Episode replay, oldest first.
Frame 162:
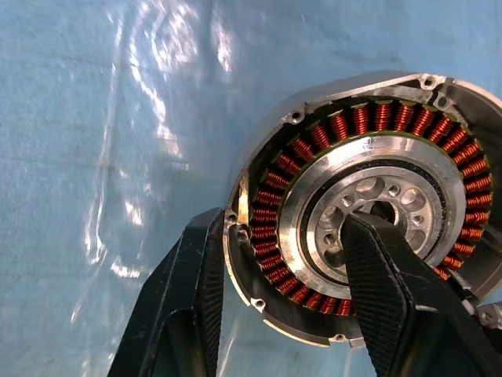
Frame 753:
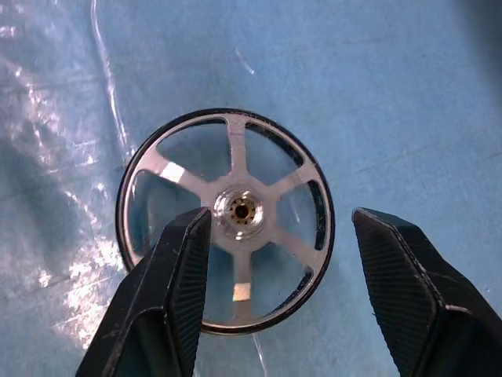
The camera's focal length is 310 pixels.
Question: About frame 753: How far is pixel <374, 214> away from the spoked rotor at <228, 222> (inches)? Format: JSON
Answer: {"result_in": 1.9}

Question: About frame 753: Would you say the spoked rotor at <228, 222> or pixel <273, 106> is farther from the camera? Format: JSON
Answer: {"result": "pixel <273, 106>"}

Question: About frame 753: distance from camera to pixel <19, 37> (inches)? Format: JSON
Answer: {"result_in": 4.9}

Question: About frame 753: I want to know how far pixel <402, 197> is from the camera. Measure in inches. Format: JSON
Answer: {"result_in": 7.3}

